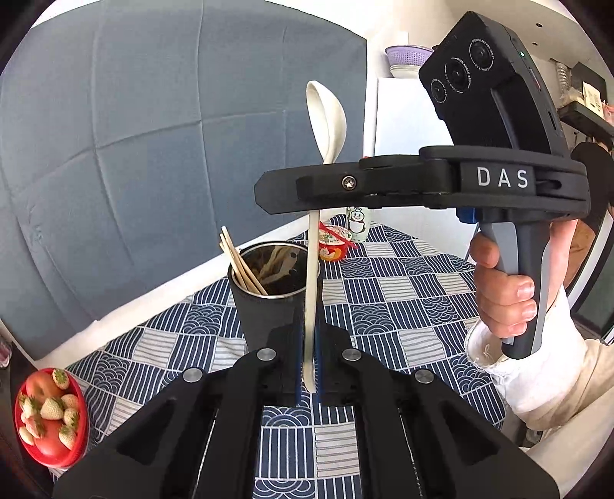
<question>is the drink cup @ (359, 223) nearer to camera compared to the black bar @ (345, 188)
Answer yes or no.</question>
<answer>no</answer>
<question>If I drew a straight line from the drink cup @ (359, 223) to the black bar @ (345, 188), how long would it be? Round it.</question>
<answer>approx 50 cm</answer>
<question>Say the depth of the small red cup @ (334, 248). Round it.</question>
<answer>Close to 51 cm.</answer>
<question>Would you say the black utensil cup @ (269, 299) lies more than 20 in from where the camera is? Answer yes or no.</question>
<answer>no</answer>
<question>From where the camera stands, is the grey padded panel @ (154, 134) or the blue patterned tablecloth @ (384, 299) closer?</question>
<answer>The grey padded panel.</answer>
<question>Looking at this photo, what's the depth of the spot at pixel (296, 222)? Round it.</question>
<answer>It's roughly 68 cm from the lens.</answer>
